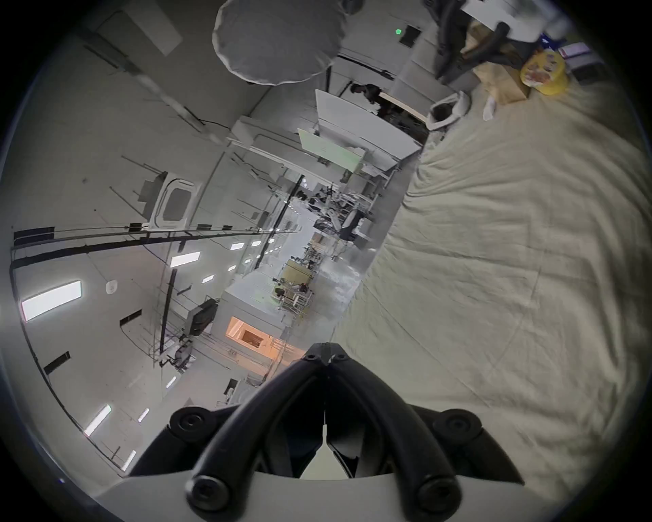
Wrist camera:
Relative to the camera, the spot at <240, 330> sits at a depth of 662.3 centimetres.
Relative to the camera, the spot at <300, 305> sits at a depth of 569.9 centimetres.
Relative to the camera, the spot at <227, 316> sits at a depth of 647.2 centimetres.
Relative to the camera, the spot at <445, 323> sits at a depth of 33.2 centimetres.
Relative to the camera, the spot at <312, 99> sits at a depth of 548.9 centimetres.
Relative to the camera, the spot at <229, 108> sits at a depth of 382.0 centimetres.
